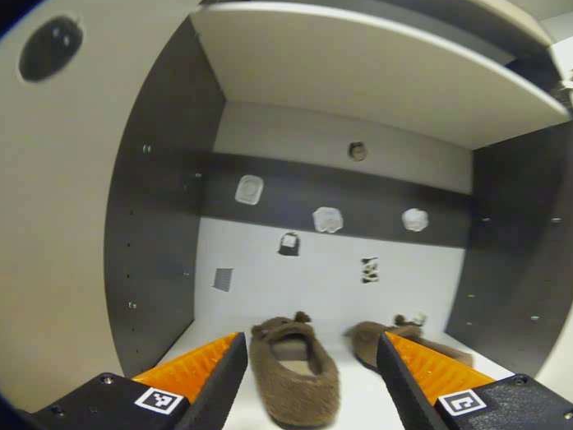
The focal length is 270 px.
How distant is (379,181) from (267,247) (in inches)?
9.64

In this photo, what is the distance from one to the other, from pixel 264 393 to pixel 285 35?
0.431 m

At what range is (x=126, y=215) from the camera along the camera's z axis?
18.2cm

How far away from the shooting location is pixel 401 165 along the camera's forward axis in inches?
18.08

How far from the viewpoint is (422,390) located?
69 millimetres

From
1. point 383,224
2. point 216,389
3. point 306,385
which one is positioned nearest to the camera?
point 216,389

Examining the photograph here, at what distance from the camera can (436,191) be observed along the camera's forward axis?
459 mm

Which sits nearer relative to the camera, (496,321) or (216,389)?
(216,389)

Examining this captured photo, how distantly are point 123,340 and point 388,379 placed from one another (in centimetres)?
20.7

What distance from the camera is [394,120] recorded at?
0.420 m

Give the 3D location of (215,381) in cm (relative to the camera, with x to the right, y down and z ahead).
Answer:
(-3.3, 8.1, 9.0)

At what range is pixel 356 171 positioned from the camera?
0.459 meters

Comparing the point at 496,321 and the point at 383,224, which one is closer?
the point at 496,321

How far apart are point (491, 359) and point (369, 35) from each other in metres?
0.556

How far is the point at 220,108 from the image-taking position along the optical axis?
40.6 centimetres

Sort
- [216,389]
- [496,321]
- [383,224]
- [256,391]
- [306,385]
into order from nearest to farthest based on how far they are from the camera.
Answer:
[216,389] < [306,385] < [256,391] < [496,321] < [383,224]

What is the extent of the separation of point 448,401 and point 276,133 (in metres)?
0.469

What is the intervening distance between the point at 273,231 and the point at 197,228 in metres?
0.130

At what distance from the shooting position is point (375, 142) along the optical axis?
0.457 meters

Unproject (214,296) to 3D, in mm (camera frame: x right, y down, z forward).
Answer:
(-133, 166, 447)

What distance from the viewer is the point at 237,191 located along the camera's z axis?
446 mm

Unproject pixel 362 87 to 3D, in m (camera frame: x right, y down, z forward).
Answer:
(0.105, -0.213, 0.331)

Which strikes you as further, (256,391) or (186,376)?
(256,391)
